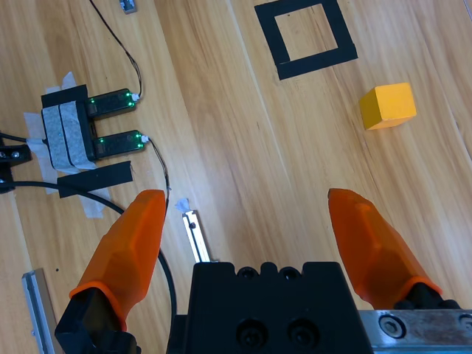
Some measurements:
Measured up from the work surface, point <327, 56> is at 0 mm.
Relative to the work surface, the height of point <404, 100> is 40 mm.
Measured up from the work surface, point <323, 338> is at 273 mm.
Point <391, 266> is 238 mm above the work surface.
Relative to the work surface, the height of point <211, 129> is 0 mm.
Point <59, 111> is 19 mm above the work surface.
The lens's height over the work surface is 339 mm.
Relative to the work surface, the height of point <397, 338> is 266 mm.
